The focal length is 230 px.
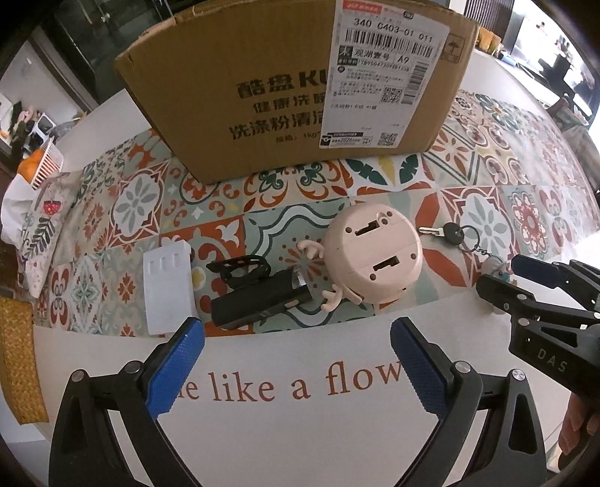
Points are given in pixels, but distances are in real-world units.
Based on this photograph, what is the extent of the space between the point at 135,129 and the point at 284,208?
1.037 feet

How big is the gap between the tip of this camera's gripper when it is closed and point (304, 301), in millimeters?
30

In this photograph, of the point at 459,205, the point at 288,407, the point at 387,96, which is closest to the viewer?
the point at 387,96

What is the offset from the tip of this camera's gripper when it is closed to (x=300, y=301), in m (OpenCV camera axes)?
(0.002, -0.003, 0.025)

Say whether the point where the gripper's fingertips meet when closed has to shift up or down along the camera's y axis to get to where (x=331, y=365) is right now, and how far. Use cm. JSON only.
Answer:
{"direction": "down", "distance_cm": 4.8}

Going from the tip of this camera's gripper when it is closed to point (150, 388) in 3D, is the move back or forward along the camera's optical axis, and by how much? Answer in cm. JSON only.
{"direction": "back", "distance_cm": 7.4}

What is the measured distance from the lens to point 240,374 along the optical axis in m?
0.160

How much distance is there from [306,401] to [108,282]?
0.785 ft

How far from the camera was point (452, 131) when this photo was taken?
20.6 centimetres

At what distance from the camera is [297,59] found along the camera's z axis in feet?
0.320

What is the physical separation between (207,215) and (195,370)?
139mm

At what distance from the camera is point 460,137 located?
20.3 cm

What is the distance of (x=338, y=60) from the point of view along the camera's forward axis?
3.92 inches

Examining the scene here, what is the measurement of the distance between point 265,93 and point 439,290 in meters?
0.194

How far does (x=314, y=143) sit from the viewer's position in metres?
0.172

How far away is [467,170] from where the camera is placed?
0.620ft

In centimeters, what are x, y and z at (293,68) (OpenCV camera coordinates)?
(-0.2, -11.0, 10.3)

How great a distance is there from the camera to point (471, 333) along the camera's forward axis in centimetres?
14.7

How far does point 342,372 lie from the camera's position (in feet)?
0.504

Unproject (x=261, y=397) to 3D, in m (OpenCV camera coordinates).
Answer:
(-0.028, 0.111, 0.153)

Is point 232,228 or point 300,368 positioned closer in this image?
point 300,368

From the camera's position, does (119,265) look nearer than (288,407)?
No

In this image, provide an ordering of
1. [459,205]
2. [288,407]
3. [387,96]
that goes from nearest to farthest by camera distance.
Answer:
1. [387,96]
2. [288,407]
3. [459,205]

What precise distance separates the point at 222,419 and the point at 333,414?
92mm

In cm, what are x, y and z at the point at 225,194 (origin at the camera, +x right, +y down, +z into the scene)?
(-6.8, -5.7, 20.6)

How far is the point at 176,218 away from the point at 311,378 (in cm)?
19.0
